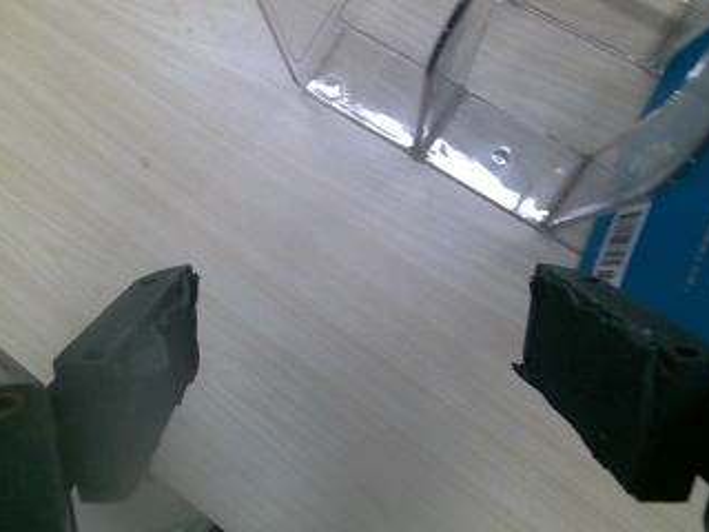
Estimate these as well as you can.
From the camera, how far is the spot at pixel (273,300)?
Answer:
It's about 10.9 inches away.
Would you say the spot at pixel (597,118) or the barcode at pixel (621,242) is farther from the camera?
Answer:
The spot at pixel (597,118) is the more distant one.
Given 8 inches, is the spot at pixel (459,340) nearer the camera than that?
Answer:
no
